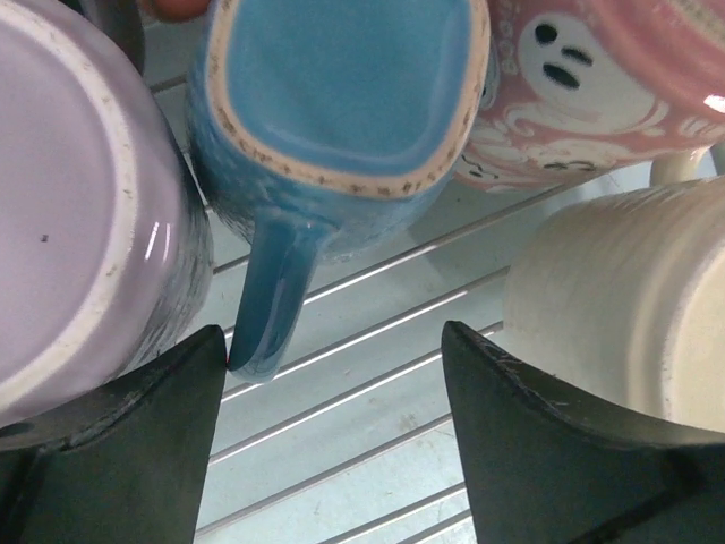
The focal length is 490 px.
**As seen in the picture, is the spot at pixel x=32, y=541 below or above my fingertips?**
below

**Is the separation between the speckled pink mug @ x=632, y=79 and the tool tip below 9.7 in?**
yes

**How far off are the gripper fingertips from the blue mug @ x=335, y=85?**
approx. 81 mm

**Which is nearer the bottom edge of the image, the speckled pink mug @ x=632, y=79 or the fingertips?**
the fingertips

